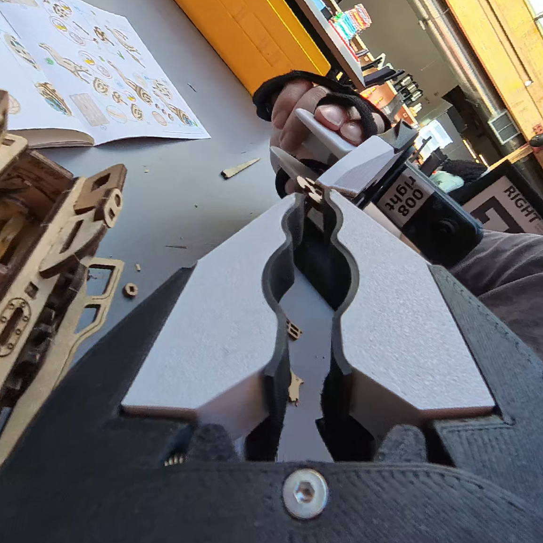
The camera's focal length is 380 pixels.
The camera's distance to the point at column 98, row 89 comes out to 0.267 m.
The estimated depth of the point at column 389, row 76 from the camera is 2.033 m.
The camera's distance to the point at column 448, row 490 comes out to 0.051 m.
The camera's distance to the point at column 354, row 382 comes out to 0.071 m.
